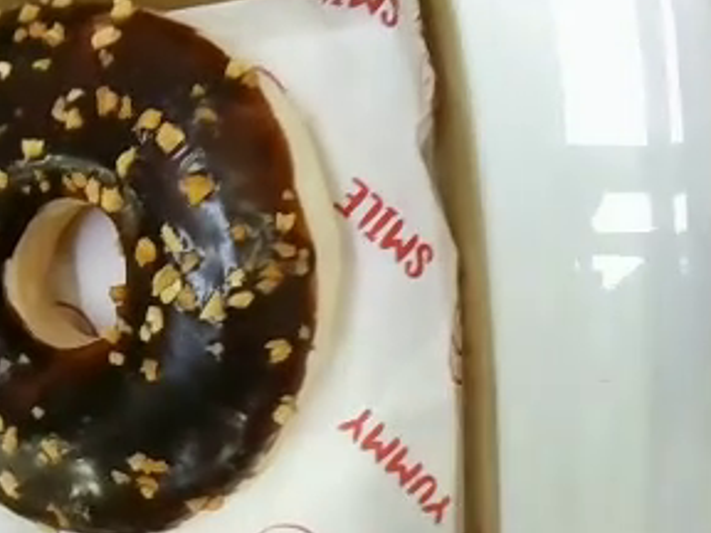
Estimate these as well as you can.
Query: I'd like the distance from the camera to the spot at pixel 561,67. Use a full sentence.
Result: From where the picture was taken, the spot at pixel 561,67 is about 149 millimetres away.
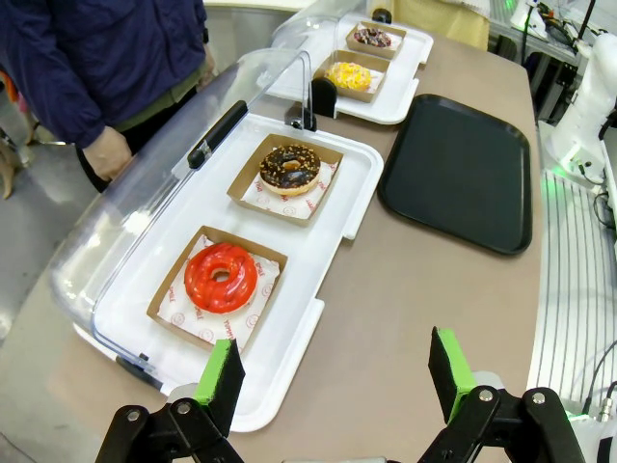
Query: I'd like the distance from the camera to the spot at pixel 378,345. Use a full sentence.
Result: From where the picture was taken, the spot at pixel 378,345 is about 406 millimetres away.
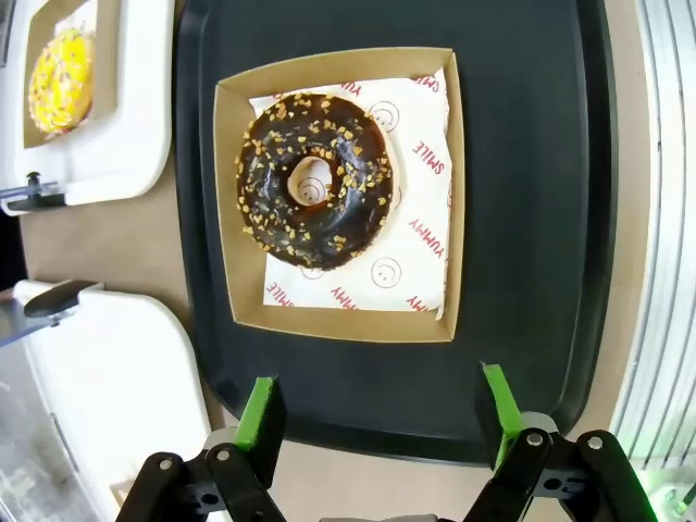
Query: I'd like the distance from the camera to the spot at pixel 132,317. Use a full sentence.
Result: From where the picture was taken, the spot at pixel 132,317 is about 283 millimetres away.
